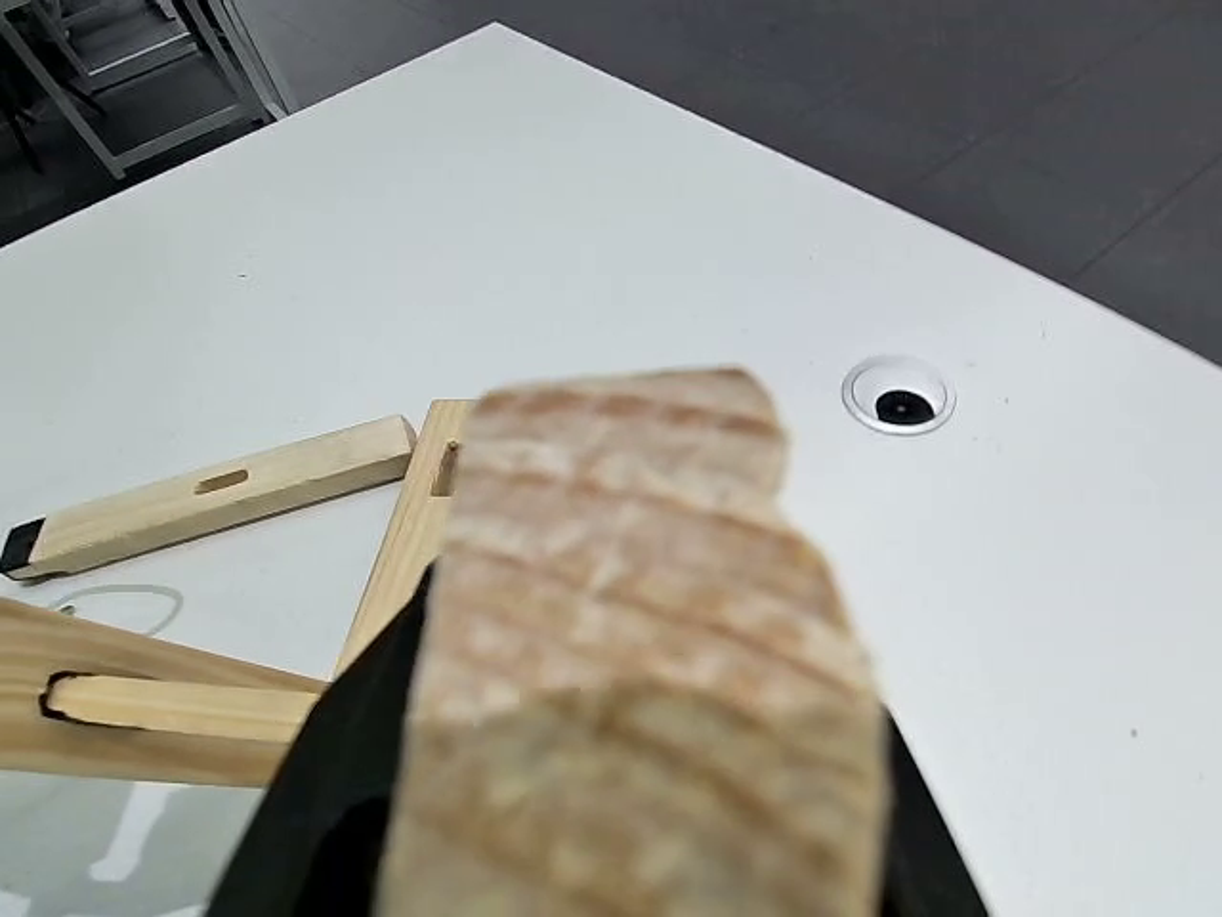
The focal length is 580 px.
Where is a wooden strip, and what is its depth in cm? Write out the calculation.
Location: (239, 491)
Edges: (197, 470), (215, 530)
Size in pixels = √((215 - 197)² + (530 - 470)²) = 63 px
True size ≈ 3.4 cm
Distance from the camera = focal length × true size / size in pixels = 580 × 3.4 / 63 = 31.3 cm
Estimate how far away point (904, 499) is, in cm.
25.8
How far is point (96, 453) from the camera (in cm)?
34.8
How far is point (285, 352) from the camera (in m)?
0.373
